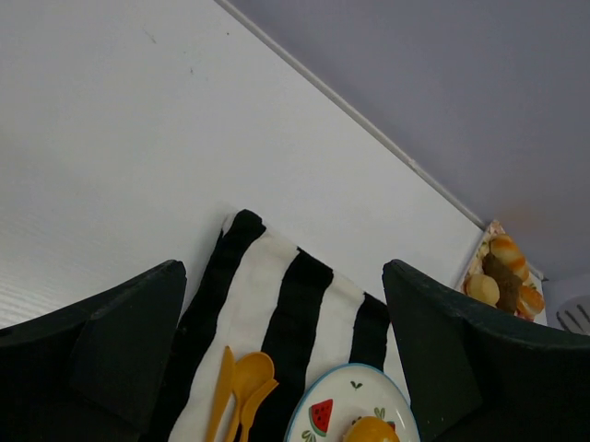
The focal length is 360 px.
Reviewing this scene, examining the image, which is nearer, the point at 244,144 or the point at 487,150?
the point at 244,144

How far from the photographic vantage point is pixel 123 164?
33.3 cm

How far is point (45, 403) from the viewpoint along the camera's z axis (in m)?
0.07

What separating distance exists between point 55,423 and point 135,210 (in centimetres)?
27.6

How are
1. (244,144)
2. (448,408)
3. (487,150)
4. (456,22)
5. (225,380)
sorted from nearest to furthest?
(448,408), (225,380), (244,144), (456,22), (487,150)

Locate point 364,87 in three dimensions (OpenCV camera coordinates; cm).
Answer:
(11.1, -23.2, 59.8)

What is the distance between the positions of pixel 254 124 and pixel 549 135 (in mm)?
493

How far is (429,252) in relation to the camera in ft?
2.00

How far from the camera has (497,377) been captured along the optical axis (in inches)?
2.68

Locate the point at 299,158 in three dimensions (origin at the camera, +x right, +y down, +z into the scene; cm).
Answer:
(0.2, -9.1, 48.6)

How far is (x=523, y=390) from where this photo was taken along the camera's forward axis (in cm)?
6.1

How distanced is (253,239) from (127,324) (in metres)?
0.27

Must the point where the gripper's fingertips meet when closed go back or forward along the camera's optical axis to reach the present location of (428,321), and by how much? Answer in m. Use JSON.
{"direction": "back", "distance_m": 0.047}

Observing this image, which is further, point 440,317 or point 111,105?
point 111,105

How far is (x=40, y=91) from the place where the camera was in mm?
310

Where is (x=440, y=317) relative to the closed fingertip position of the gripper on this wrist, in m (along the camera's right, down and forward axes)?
(0.043, 0.008, -0.055)

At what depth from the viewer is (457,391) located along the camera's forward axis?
3.34 inches

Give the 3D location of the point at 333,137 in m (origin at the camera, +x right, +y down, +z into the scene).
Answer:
(0.055, -0.136, 0.552)

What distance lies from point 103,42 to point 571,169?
0.74 m

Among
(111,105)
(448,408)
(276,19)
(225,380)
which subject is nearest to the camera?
(448,408)

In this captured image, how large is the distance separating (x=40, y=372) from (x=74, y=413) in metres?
0.02

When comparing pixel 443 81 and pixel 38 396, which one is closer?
pixel 38 396

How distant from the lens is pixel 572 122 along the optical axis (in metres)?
0.56

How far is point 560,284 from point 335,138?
752mm

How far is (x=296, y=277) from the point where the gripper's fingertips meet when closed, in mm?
257

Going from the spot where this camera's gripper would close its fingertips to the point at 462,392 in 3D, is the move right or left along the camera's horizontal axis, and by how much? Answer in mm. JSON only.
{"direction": "right", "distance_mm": 44}

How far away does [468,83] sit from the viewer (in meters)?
0.55
